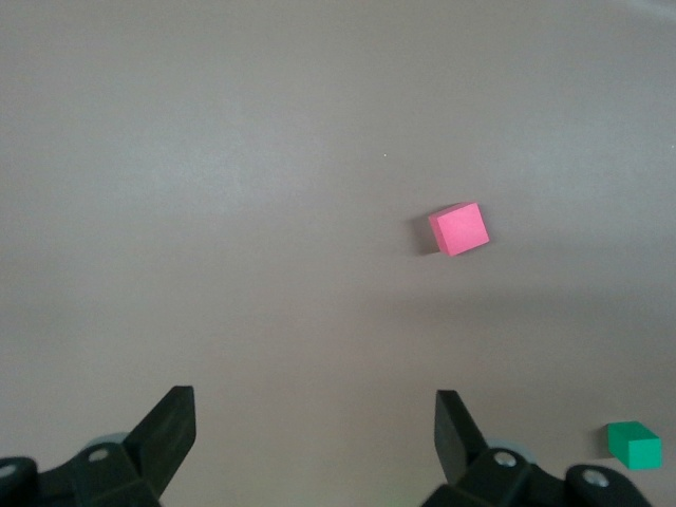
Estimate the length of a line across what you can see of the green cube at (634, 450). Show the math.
Real span ≈ 7.2 cm
Edge pixels: (633, 421), (636, 469)
Span in the image = √((636 − 633)² + (469 − 421)²) = 48 px
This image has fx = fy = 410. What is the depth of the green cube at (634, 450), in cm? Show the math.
Depth = focal length × real span ÷ span in the image = 410 × 7.2 ÷ 48 = 61.5 cm
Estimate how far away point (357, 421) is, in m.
0.681
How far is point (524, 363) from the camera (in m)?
0.663
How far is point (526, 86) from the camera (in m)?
0.604
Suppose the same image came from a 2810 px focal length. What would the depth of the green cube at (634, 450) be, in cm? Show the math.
Depth = focal length × real span ÷ span in the image = 2810 × 7.2 ÷ 48 = 421.5 cm
